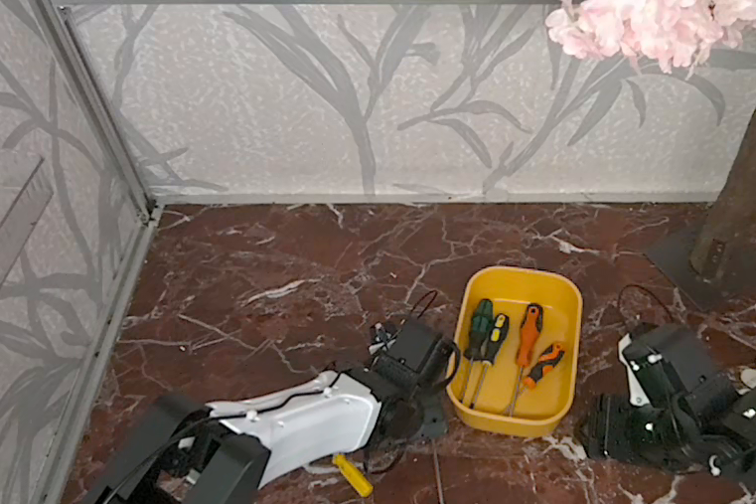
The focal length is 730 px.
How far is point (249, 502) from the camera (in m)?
0.495
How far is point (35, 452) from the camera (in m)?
0.972
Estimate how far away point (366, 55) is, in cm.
106.2
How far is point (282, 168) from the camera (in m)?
1.222
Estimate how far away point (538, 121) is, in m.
1.159
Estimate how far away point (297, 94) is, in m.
1.115
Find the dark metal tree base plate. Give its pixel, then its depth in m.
(754, 277), 1.126 m
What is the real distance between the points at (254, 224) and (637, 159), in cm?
64.2
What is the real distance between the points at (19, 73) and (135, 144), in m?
0.244
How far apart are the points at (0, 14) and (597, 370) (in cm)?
89.5
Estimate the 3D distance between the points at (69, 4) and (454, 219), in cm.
62.3
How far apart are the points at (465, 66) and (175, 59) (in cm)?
42.1
